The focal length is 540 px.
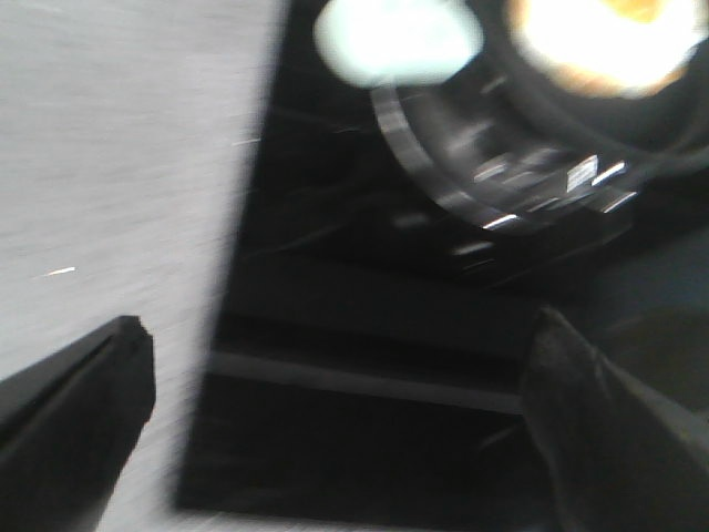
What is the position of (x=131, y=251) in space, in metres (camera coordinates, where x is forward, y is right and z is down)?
(0.246, -0.101, 0.004)

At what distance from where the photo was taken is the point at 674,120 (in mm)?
278

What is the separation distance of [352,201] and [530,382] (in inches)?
7.62

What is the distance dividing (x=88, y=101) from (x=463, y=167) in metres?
0.191

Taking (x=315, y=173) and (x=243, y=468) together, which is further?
(x=315, y=173)

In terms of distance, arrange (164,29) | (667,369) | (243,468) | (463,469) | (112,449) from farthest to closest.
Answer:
1. (667,369)
2. (164,29)
3. (463,469)
4. (243,468)
5. (112,449)

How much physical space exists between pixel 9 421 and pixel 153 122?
0.226m

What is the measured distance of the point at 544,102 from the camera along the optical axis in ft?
0.815

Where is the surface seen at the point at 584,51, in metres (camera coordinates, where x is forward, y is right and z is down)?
(0.262, 0.110, -0.091)

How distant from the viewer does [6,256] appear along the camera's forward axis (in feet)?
0.757

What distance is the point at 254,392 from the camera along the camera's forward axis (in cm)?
24.3

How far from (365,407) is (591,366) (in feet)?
0.606

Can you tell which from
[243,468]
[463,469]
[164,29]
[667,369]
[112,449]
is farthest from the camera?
[667,369]

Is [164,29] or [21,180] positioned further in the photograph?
[164,29]

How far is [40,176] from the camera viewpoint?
0.244 meters

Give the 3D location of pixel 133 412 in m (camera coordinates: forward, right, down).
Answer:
(0.091, -0.037, 0.028)

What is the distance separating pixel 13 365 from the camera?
22.0 centimetres

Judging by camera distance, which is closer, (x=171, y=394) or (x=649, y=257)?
(x=171, y=394)

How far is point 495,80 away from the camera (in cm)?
22.7

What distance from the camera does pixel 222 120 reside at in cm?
27.8

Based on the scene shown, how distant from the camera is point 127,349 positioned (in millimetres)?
89

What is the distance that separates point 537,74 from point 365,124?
9.2cm

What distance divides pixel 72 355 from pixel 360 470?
195mm
